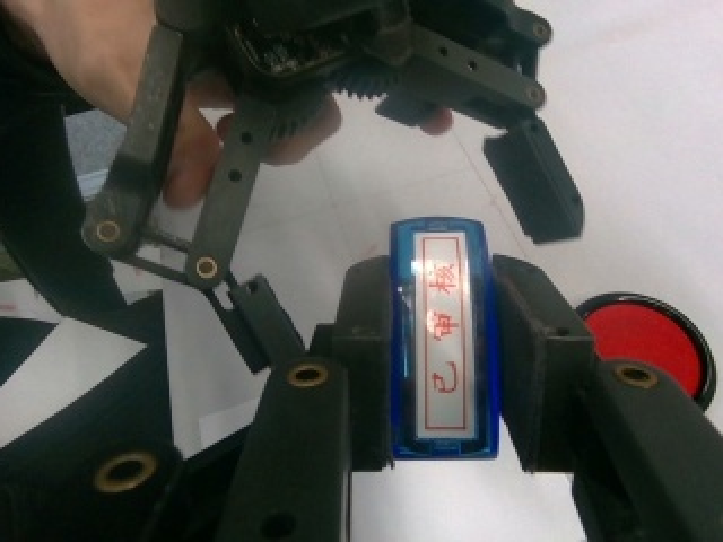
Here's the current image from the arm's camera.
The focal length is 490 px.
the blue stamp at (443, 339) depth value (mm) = 87
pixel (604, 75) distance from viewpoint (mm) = 341
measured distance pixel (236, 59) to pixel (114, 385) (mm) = 224
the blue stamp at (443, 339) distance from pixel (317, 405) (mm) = 30
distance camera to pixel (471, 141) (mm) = 322
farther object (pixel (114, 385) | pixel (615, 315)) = pixel (114, 385)
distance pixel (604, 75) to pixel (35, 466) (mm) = 418
